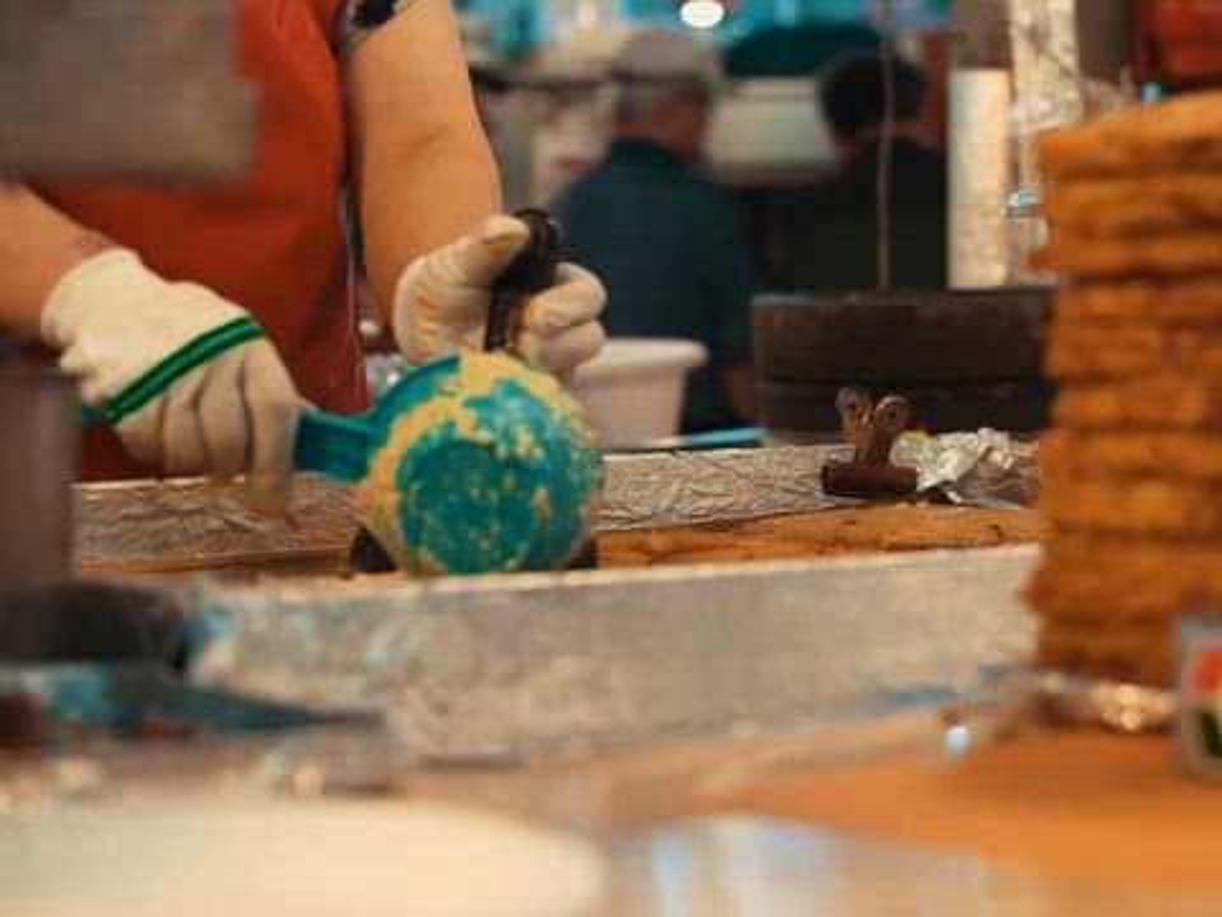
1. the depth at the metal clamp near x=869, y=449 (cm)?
Estimated at 328.9 cm.
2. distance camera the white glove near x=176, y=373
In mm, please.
It's about 2818 mm away.
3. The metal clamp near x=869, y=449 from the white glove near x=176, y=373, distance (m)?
Somewhere around 0.643 m.
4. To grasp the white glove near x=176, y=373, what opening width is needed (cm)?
Around 10.8 cm, I'd say.
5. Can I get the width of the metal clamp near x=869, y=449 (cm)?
Something like 7.4 cm.
